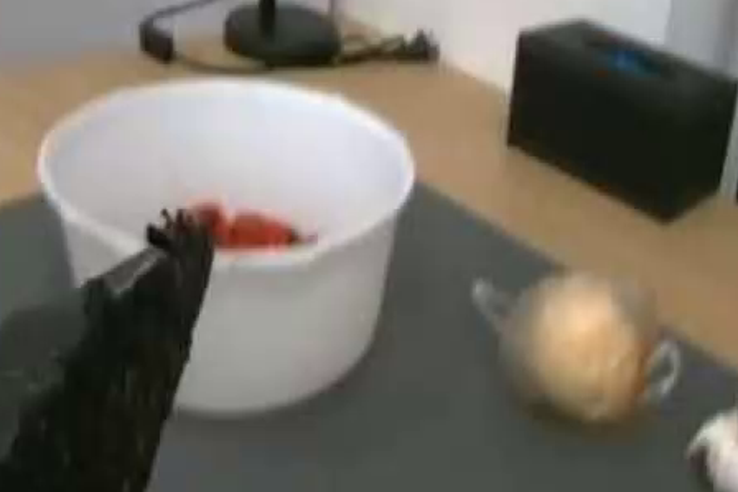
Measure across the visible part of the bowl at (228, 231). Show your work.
Physical span ≈ 21.7 cm
Edge pixels: (222, 81), (236, 412)
Span in pixels = √((236 - 222)² + (412 - 81)²) = 331 px
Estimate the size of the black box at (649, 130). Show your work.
Physical span ≈ 23.1 cm
Edge pixels: (514, 74), (724, 161)
Span in pixels = √((724 - 514)² + (161 - 74)²) = 227 px
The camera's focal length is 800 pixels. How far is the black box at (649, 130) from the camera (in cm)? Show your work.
Depth = focal length · physical span / span in pixels = 800 · 23.1 / 227 = 81.4 cm
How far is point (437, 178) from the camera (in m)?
0.788
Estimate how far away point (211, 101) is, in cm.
59.0
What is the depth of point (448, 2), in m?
1.106
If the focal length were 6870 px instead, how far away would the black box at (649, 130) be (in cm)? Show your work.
Depth = focal length · physical span / span in pixels = 6870 · 23.1 / 227 = 699.1 cm
